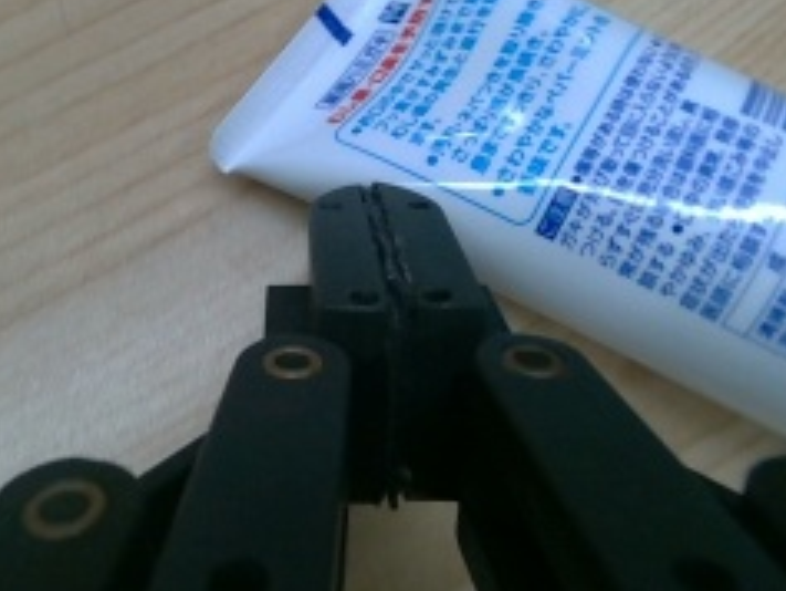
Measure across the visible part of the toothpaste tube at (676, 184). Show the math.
Physical size: about 4.9 cm
Edge pixels: (601, 340), (731, 71)
Size in pixels = sqrt((731 - 601)^2 + (340 - 71)^2) = 299 px
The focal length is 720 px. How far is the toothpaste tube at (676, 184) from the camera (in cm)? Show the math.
Depth = focal length * physical size / size in pixels = 720 * 4.9 / 299 = 11.8 cm
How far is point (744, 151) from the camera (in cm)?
10.9
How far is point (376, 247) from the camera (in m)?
0.086
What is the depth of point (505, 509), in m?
0.068
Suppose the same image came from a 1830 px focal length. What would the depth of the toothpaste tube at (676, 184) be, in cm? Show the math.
Depth = focal length * physical size / size in pixels = 1830 * 4.9 / 299 = 30.0 cm
